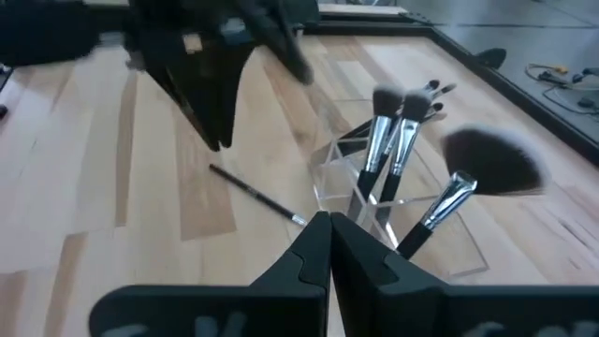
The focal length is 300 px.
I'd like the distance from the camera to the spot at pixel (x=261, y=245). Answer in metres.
0.257m
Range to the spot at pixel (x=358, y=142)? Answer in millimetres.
278mm
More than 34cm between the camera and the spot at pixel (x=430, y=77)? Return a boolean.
true
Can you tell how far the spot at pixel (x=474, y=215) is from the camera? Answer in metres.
0.314m
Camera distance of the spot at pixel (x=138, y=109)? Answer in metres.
0.357m
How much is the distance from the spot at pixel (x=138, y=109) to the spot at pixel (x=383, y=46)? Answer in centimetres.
45.3cm
